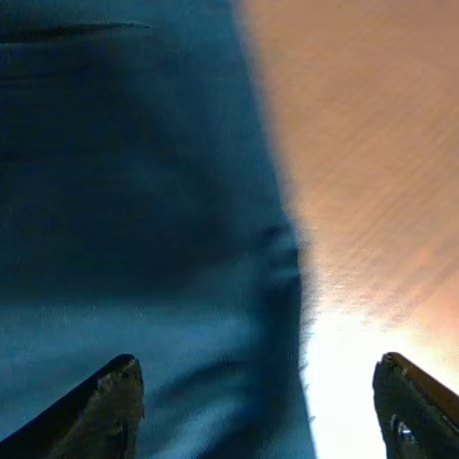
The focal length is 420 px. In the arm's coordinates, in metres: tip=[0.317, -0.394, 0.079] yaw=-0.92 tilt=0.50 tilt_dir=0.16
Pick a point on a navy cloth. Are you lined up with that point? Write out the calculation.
Navy cloth: at (70, 231)
Where the gripper would land: (209, 307)
Error right in the picture ≈ -0.053 m
Error up in the picture ≈ 0.031 m
Picture right, in the arm's axes = (cos(yaw), sin(yaw)) = (cos(-0.92), sin(-0.92)) = (0.606, -0.796)
Picture up, in the arm's axes = (-sin(yaw), cos(yaw)) = (0.796, 0.606)
Move = error right · picture right + error up · picture up = -0.053 · (0.606, -0.796) + 0.031 · (0.796, 0.606) = (-0.007, 0.061) m
Goal = tip + move = (0.317, -0.394) + (-0.007, 0.061) = (0.310, -0.333) m
Length of the move = √((-0.007)² + 0.061²) = 0.061 m
Lined up (within 0.02 m)? 0.061 ≥ 0.02, so no
